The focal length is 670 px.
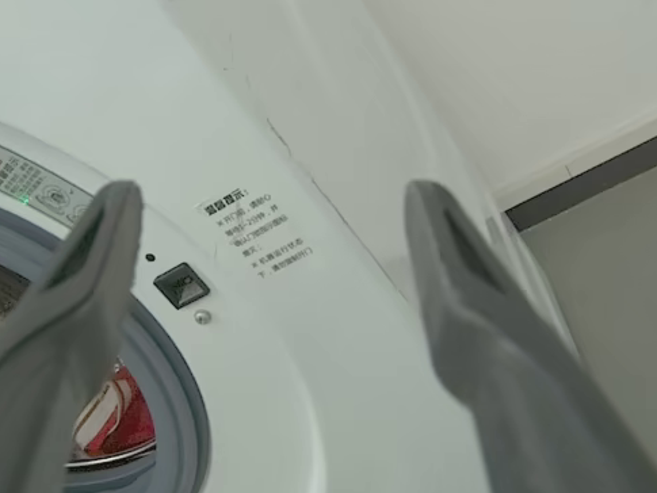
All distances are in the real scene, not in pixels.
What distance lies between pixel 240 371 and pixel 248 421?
0.136ft

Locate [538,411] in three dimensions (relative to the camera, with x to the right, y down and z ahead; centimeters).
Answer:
(2.3, 1.8, 7.8)

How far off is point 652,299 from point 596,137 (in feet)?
0.813

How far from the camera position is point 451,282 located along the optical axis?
0.306ft

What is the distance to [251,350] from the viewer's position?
0.378m

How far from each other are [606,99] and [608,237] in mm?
183

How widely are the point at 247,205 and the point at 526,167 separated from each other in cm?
74.6

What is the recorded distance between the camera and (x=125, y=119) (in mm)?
278

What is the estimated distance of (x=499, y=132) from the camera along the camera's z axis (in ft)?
3.088

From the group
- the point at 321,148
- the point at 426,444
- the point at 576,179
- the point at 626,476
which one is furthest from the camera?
the point at 576,179

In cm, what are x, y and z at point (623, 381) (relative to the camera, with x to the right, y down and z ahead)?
(30.8, 13.9, 75.3)

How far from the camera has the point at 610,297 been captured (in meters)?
0.842

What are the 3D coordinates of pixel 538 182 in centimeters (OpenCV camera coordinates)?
(29.5, -9.4, 97.5)

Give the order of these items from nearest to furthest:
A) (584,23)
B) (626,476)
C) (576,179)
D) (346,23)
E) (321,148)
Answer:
(626,476)
(321,148)
(346,23)
(584,23)
(576,179)

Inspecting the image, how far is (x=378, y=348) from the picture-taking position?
34.7cm

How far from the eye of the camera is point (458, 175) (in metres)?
0.705

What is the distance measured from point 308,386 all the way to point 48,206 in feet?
0.540

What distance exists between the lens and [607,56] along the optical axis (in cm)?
87.1

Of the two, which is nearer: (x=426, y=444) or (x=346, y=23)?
(x=426, y=444)

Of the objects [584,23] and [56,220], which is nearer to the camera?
[56,220]

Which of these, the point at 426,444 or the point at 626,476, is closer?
the point at 626,476

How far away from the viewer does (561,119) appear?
0.926 meters

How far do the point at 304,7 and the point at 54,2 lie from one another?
0.758 ft
